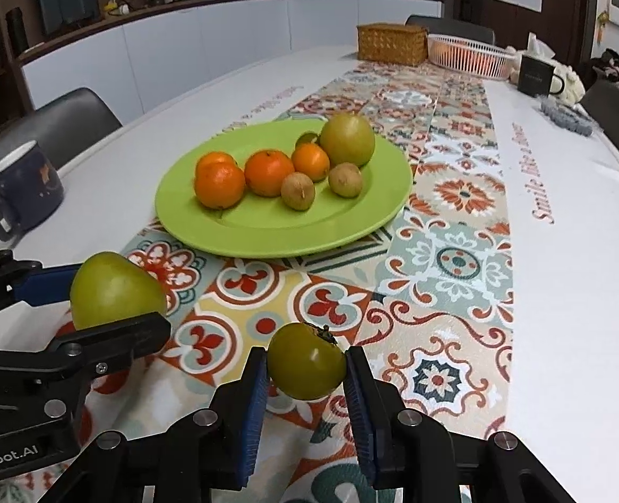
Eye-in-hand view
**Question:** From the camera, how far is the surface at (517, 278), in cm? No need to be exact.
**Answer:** 20

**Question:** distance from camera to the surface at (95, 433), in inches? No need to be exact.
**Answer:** 5

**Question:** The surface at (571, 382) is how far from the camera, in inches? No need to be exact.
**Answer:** 5

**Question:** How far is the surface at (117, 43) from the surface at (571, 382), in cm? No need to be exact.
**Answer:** 130

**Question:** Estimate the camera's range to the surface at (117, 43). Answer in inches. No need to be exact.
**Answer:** 31

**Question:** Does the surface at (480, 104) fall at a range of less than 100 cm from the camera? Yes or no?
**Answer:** Yes.

